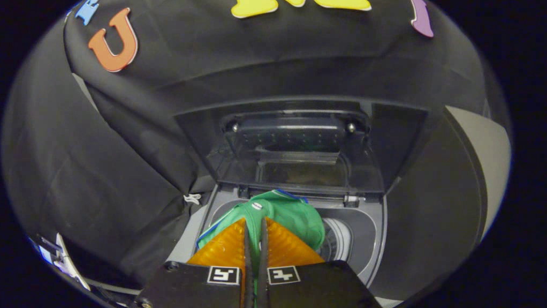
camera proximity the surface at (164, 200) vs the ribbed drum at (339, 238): ribbed drum at (339, 238)
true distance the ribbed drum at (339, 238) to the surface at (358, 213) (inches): 2.6
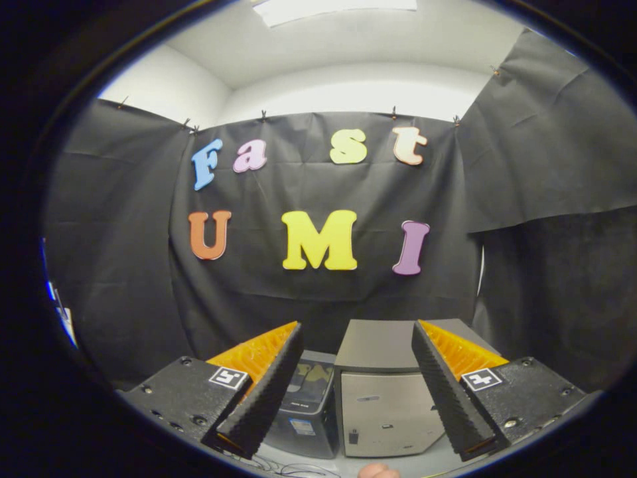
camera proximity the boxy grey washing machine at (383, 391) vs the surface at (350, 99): boxy grey washing machine at (383, 391)
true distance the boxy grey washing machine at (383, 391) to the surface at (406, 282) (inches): 26.2
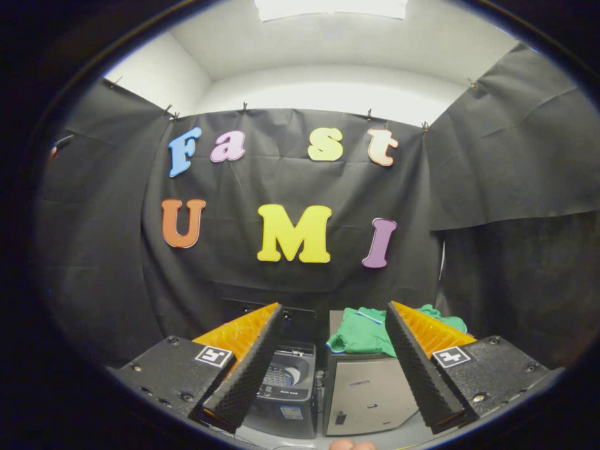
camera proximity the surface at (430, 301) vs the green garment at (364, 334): green garment at (364, 334)
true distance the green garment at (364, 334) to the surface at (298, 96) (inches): 58.9
